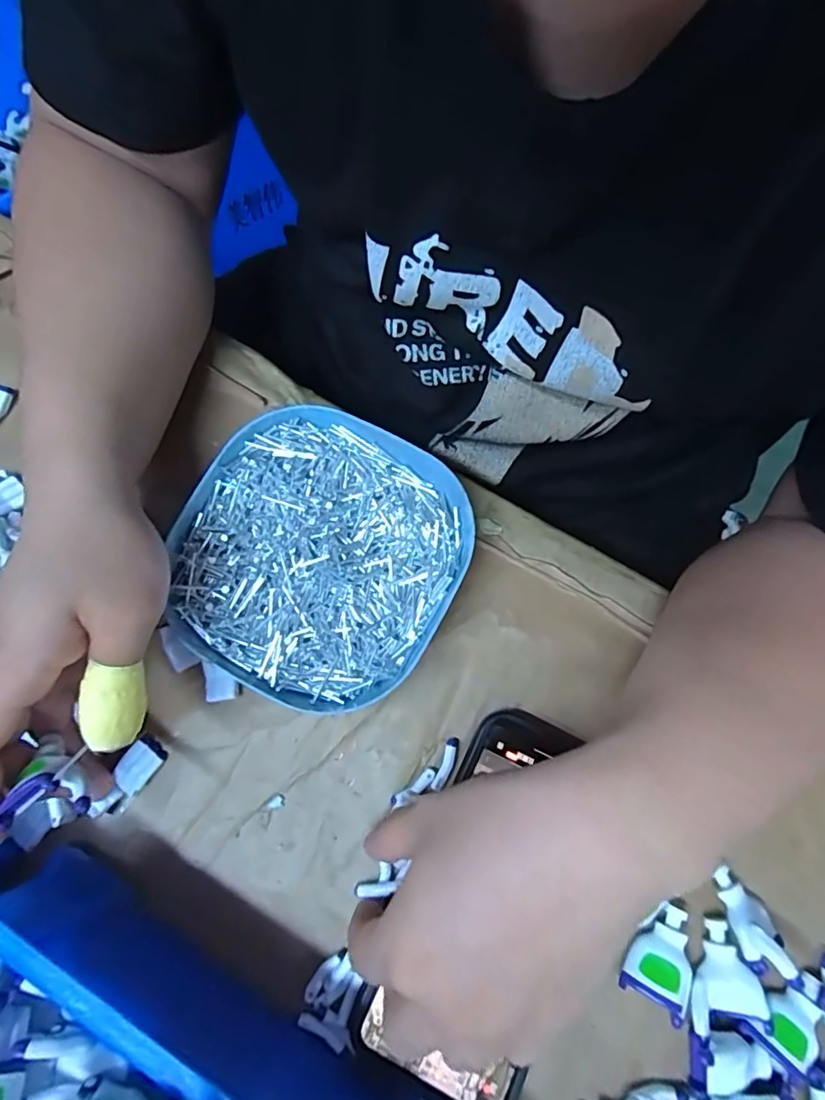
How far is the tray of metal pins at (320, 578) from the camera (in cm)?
28.8
